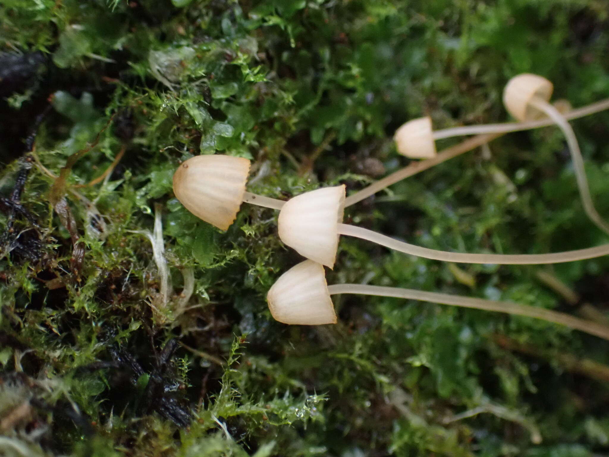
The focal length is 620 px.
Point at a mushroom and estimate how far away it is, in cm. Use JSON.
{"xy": [216, 187], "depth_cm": 6.0}
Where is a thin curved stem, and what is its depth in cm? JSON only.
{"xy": [420, 166], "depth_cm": 7.7}
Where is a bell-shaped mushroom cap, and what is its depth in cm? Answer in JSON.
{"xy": [313, 223], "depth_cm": 6.1}
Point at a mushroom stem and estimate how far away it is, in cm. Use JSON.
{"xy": [262, 201], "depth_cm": 6.4}
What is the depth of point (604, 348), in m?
0.085
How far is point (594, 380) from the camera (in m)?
0.085
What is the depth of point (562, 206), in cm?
8.6
